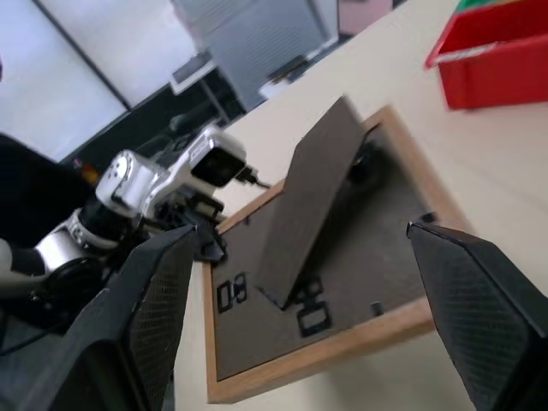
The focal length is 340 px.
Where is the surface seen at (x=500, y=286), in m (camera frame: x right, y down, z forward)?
(0.044, 0.015, 0.063)

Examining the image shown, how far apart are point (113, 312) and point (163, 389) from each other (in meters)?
0.024

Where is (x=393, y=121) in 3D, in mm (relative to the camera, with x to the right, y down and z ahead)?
(78, -53, 212)

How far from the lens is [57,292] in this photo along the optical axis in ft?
1.167

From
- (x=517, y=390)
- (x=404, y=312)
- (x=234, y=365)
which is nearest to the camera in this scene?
(x=517, y=390)

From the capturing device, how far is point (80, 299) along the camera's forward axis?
37.3cm

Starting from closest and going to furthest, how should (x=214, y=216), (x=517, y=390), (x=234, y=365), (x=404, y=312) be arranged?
(x=517, y=390) < (x=404, y=312) < (x=234, y=365) < (x=214, y=216)

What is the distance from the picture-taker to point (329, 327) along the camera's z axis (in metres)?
0.169

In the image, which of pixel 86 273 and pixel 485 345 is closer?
pixel 485 345

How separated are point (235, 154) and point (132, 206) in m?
0.122

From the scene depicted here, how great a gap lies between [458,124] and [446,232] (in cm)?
35.8

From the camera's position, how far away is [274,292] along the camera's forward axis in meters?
0.206

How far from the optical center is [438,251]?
3.39 inches

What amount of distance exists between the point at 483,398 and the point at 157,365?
0.067 metres

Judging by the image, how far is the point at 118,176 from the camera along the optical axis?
13.53 inches

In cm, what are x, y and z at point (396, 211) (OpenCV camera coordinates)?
(6.7, 0.4, 17.8)

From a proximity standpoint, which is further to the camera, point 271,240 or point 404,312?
point 271,240

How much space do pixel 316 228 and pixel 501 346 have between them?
0.417ft

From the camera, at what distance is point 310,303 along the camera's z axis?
18.5 cm

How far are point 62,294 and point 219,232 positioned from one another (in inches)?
8.13

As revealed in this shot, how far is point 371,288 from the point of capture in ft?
0.540

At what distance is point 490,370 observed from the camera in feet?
0.217
